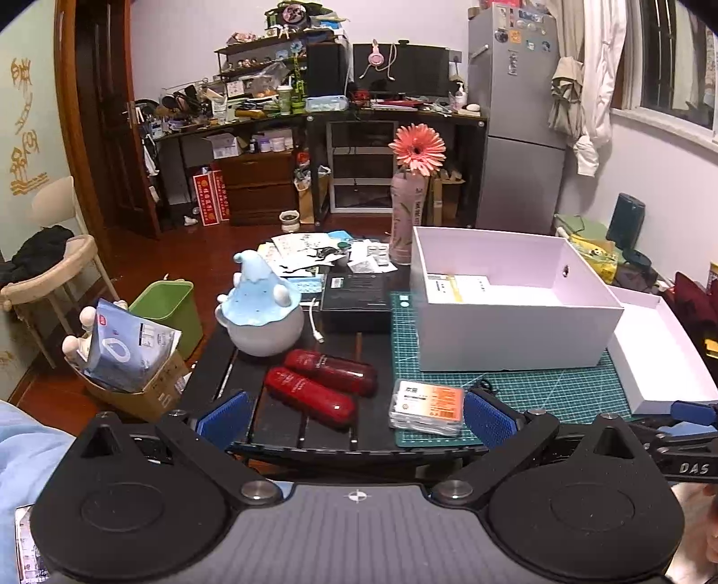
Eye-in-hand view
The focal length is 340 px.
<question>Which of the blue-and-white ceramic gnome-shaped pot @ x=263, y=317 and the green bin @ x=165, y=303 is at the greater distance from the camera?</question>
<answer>green bin</answer>
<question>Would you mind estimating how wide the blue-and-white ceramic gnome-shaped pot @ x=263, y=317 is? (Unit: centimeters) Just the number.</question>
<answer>11.3</answer>
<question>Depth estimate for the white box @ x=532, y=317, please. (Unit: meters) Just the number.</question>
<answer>0.368</answer>
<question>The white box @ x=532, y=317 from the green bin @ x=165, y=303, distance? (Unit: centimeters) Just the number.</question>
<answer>125.3</answer>
